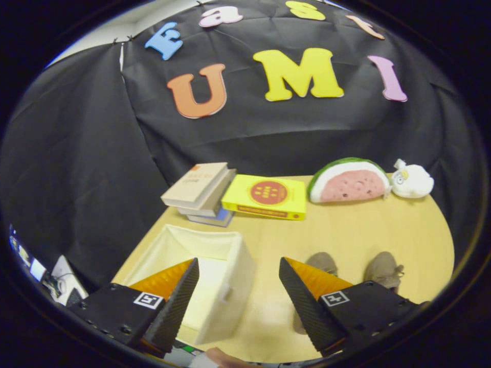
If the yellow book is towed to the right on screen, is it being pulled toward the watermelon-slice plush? yes
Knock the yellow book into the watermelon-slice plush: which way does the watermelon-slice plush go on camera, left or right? right
